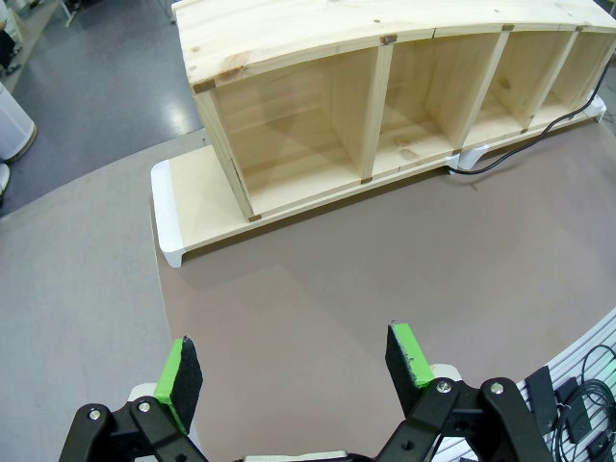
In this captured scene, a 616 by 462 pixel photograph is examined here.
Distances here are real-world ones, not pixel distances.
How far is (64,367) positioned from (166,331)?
57.4 centimetres

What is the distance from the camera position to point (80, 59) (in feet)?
7.741

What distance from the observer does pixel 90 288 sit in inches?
55.32

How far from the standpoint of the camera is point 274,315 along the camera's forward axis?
0.539 metres

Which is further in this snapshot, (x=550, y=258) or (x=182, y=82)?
(x=182, y=82)

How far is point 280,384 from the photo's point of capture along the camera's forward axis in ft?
1.616

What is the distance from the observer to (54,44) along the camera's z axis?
8.611 ft

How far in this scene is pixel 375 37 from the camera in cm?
32.0

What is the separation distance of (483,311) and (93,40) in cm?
361.3

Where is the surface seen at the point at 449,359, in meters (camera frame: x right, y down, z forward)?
(0.222, 0.192, 0.490)

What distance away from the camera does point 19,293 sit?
140.5 cm

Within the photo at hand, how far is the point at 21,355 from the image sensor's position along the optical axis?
126.1 cm

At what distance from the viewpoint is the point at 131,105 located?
6.441 feet

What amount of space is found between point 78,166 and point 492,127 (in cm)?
213.5

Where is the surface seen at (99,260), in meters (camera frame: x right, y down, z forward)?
(-0.996, 0.116, 1.466)

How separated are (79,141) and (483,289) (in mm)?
2343

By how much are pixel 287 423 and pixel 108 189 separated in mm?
1654

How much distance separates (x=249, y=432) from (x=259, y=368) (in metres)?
0.103

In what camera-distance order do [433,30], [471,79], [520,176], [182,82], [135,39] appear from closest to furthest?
[433,30]
[471,79]
[520,176]
[182,82]
[135,39]

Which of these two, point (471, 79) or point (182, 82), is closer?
point (471, 79)

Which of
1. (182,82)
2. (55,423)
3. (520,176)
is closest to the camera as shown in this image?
(520,176)

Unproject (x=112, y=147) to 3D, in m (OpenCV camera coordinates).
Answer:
(-1.168, -0.528, 1.816)

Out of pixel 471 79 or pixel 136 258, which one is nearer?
pixel 471 79
